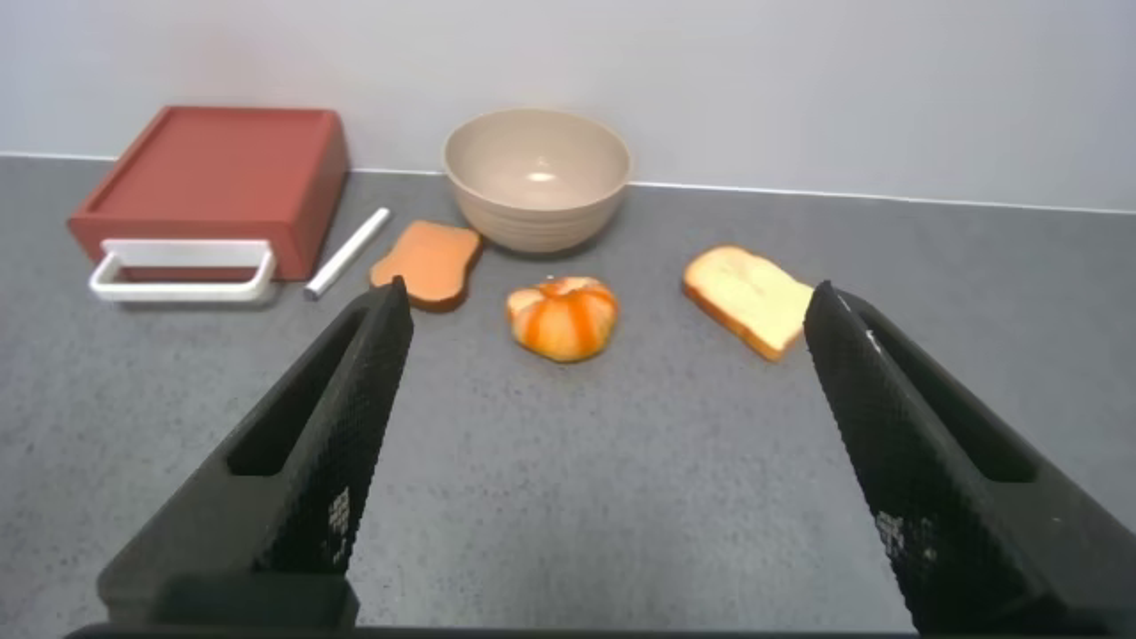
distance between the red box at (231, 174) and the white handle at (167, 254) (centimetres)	10.3
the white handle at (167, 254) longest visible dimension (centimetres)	15.7
